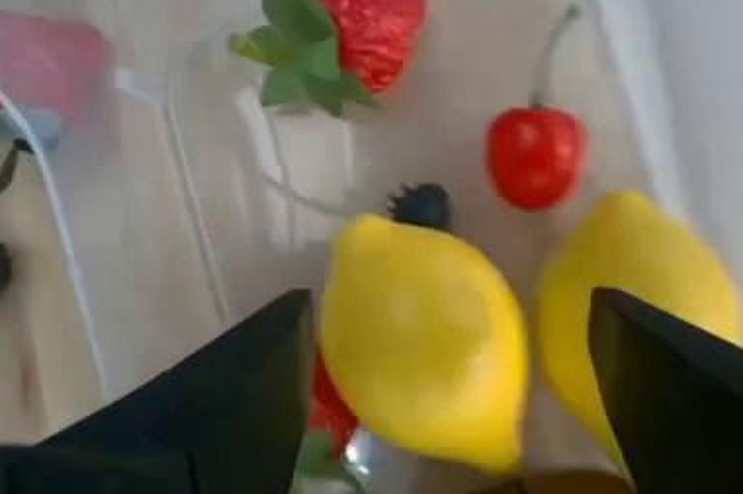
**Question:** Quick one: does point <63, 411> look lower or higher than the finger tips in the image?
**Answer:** lower

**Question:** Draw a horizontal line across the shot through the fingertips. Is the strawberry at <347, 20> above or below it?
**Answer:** above

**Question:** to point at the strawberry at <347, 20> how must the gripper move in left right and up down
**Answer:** left 2.1 cm; up 4.6 cm

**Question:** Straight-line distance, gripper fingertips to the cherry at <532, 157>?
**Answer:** approx. 4.5 cm

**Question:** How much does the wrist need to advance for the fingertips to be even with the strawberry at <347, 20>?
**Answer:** approx. 3.9 cm

